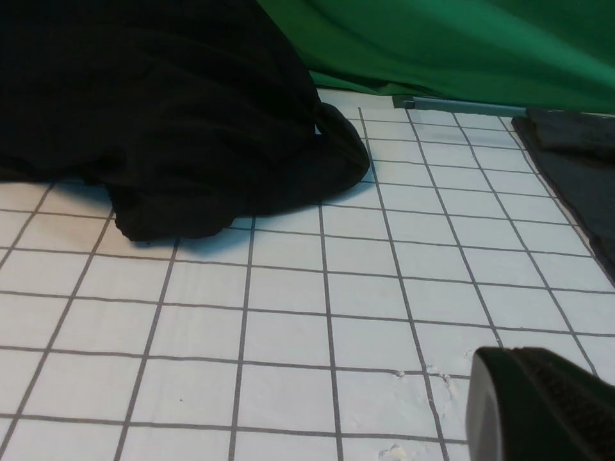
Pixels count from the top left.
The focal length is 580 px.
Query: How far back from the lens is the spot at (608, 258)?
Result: 40.7 centimetres
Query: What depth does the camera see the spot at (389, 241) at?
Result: 39.6 centimetres
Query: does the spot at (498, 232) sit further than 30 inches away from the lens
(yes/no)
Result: no
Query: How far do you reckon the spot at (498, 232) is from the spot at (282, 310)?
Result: 18.5 centimetres
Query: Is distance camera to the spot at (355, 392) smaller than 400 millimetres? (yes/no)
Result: yes
